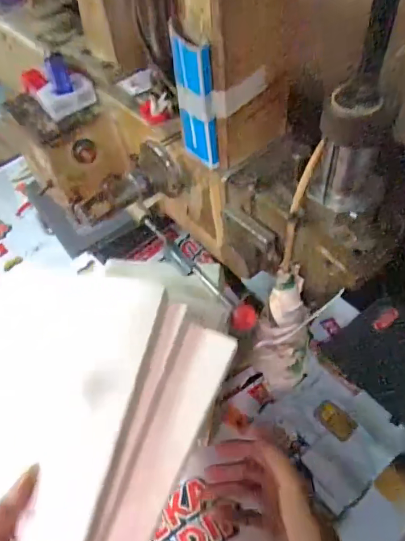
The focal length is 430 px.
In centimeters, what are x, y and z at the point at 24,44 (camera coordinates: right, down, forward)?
(-25.6, -32.5, 61.6)

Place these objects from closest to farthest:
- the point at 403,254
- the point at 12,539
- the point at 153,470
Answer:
the point at 12,539 < the point at 153,470 < the point at 403,254

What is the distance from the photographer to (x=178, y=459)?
1.167ft

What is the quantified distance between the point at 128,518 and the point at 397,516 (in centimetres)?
36.0

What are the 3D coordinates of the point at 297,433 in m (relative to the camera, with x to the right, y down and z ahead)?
(0.127, 0.218, 0.573)

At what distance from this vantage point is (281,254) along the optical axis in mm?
403

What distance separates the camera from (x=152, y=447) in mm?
354

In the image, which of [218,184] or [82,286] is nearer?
[218,184]

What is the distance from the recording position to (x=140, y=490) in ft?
1.113

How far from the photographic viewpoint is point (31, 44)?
60.8 centimetres

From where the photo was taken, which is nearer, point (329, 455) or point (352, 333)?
point (329, 455)

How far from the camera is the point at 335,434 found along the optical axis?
56.5 centimetres

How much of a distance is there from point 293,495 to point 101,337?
1.528ft

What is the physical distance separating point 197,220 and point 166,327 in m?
0.156

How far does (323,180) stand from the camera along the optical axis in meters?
0.348

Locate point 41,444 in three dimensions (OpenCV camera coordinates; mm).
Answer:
(-255, 274, 677)

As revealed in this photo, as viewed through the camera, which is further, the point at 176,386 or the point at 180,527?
the point at 180,527

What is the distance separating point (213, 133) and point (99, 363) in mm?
497

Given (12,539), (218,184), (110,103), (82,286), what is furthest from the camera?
(82,286)

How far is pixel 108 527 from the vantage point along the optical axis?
1.048 ft

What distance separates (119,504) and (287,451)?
0.295 metres

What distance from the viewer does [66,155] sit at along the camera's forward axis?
517 millimetres

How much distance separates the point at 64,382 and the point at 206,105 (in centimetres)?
54.3
